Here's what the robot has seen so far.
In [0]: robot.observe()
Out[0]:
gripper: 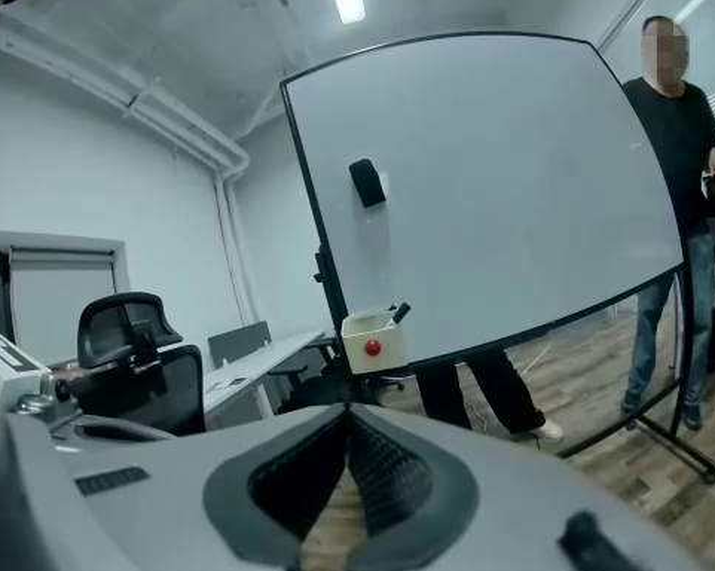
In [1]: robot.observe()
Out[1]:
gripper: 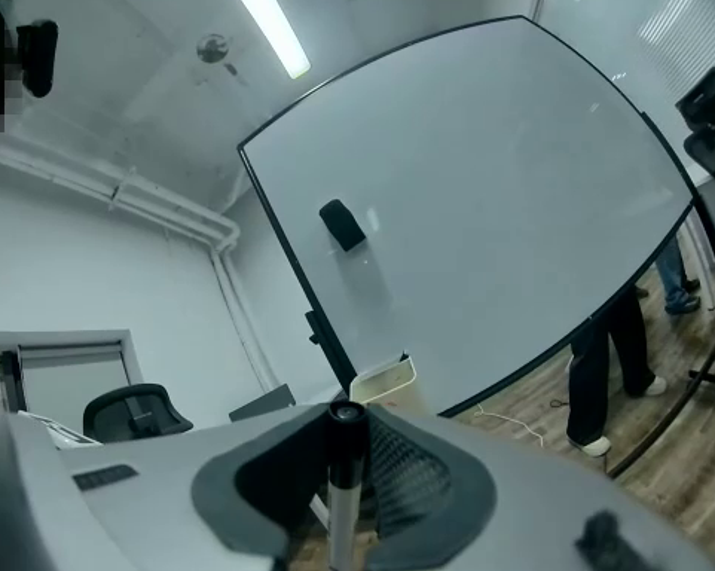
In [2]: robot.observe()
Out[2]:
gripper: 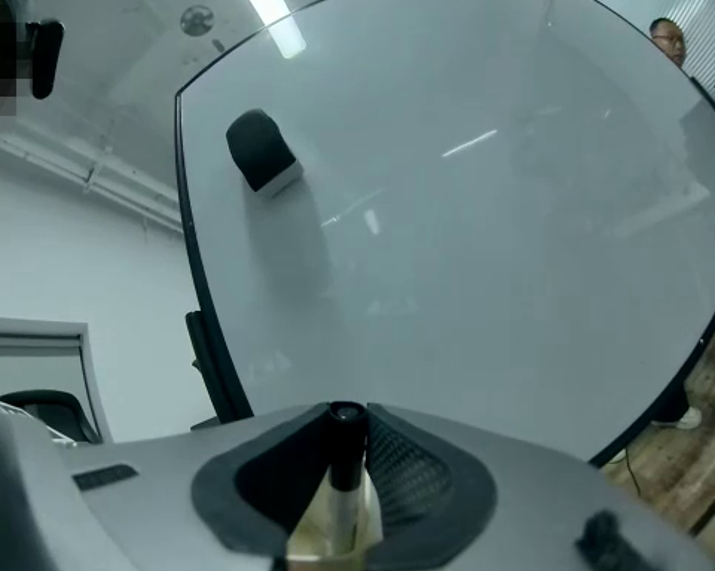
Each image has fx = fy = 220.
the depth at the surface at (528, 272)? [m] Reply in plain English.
That's 0.15 m.

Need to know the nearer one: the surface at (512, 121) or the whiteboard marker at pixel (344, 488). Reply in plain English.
The whiteboard marker at pixel (344, 488), I think.

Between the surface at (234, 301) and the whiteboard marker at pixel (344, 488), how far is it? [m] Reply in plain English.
The distance is about 0.19 m.

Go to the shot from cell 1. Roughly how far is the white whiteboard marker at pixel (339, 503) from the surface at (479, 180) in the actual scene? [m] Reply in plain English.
Somewhere around 0.54 m.

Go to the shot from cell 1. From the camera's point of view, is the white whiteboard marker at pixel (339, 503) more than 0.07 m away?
Yes.

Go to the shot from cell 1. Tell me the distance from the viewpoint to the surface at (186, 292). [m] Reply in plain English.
Roughly 1.77 m from the viewpoint.

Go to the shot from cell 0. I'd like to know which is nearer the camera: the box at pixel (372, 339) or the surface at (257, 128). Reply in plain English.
That's the box at pixel (372, 339).

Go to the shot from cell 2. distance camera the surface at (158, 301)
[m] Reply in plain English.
Approximately 1.44 m.

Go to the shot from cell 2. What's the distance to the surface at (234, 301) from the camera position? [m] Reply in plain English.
0.21 m, roughly.

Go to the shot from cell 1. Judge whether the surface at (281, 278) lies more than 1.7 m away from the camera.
Yes.

